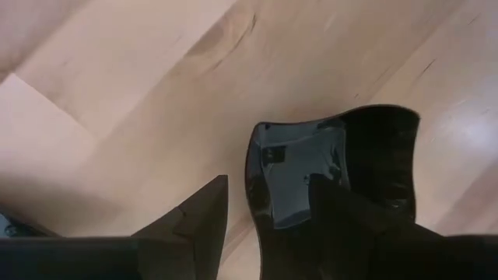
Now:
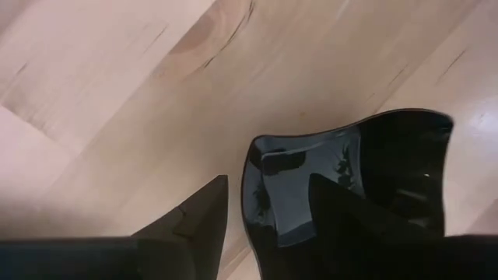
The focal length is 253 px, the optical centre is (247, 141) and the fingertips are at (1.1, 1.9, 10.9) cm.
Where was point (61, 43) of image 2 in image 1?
[97, 44]
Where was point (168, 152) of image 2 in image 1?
[180, 138]
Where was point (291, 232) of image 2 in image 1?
[286, 218]
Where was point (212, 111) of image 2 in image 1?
[220, 105]
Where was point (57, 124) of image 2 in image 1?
[88, 112]
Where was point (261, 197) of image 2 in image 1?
[261, 184]
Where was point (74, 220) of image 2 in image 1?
[95, 201]
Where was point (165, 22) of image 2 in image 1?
[183, 30]
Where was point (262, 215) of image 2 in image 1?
[261, 204]
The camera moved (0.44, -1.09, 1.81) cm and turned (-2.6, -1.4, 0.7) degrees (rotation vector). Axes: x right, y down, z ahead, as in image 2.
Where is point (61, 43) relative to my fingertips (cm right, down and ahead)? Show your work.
Same point in image 1: (97, 44)
Lens distortion: small
Corrected for the turn = (97, 44) rotated by (2.6, 1.4, -0.7) degrees = (101, 34)
Parallax in x = 101 - 61 = 40 px
Pixels from centre = 101 - 247 = -146 px
Depth = (focal length · move right - pixels from centre · move ahead) / parallax = (253 · 0.44 - (-146) · 1.81) / 40 = (111.32 - (-264.26)) / 40 = 375.58 / 40 = 9.4 cm
Right of the camera = (x - centre x) · depth / focal length = (61 - 247) · 9.4 / 253 = -6.9 cm
Down from the camera = (y - centre y) · depth / focal length = (43 - 141) · 9.4 / 253 = -3.6 cm
Offset = (right, down, depth) - fingertips = (-6.9, -3.6, 9.4) - (1.1, 1.9, 10.9) = (-8.0, -5.5, -1.5) cm
Between the fingers? no
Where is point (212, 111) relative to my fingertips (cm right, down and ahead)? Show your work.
Same point in image 1: (220, 105)
Lens distortion: small
Corrected for the turn = (220, 105) rotated by (2.6, 1.4, -0.7) degrees = (226, 94)
Parallax in y = 94 - 111 = -17 px
Pixels from centre = 94 - 141 = -47 px
Depth = (focal length · move down - pixels from centre · move ahead) / parallax = (253 · (-1.09) - (-47) · 1.81) / (-17) = (-275.77 - (-85.07)) / (-17) = -190.7 / (-17) = 11.2 cm
Right of the camera = (x - centre x) · depth / focal length = (212 - 247) · 11.2 / 253 = -1.5 cm
Down from the camera = (y - centre y) · depth / focal length = (111 - 141) · 11.2 / 253 = -1.3 cm
Offset = (right, down, depth) - fingertips = (-1.5, -1.3, 11.2) - (1.1, 1.9, 10.9) = (-2.6, -3.2, 0.3) cm
Between the fingers? no
